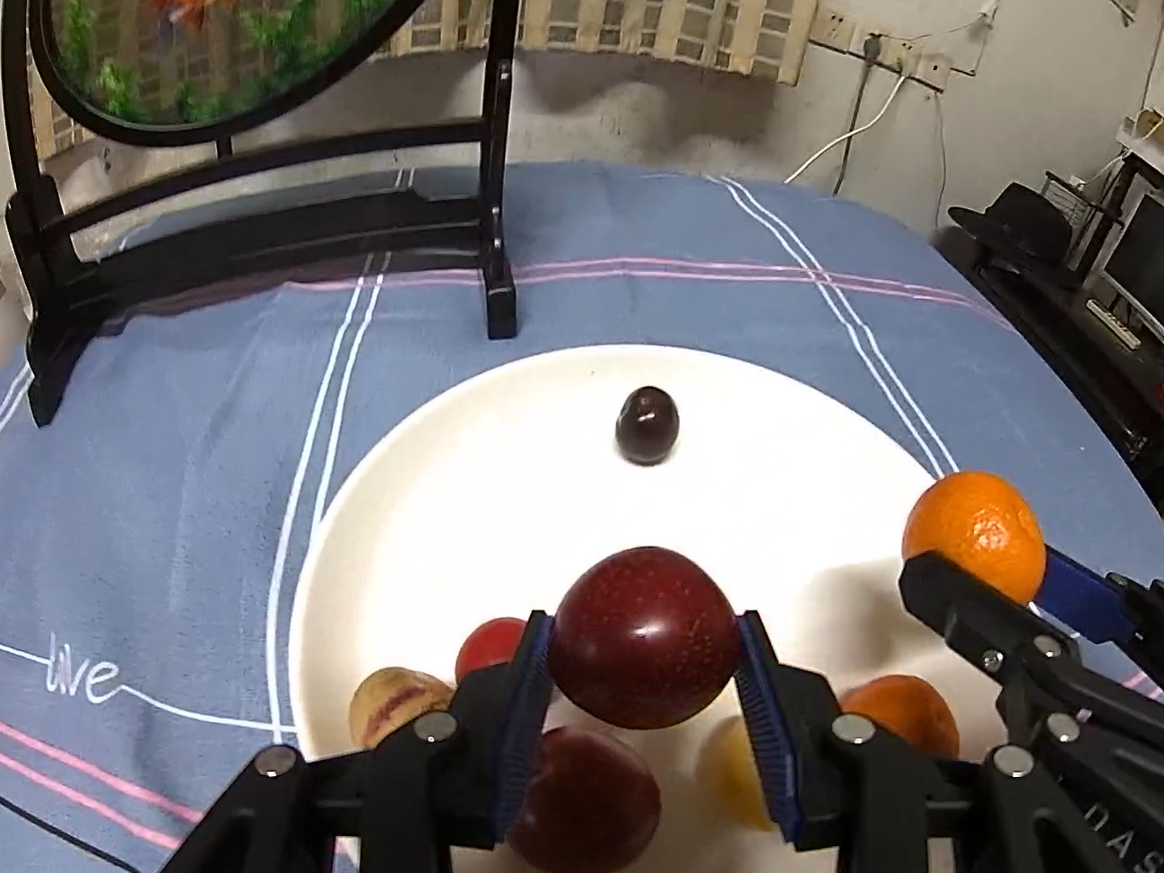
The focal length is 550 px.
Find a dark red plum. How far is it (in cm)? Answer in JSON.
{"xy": [643, 636], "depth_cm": 9.8}
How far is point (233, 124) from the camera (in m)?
0.198
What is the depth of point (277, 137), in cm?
66.1
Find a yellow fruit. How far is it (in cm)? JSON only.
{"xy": [733, 775], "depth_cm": 13.8}
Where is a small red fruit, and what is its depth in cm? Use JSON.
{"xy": [490, 645], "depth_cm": 14.8}
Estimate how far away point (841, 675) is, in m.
0.185
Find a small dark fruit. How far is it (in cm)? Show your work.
Location: (647, 425)
Edges: (635, 464), (660, 389)
Size in pixels = sqrt((660 - 635)**2 + (464 - 389)**2) = 79 px
Real size ~ 3.3 cm
Distance from the camera = focal length * real size / size in pixels = 550 * 3.3 / 79 = 23.0 cm
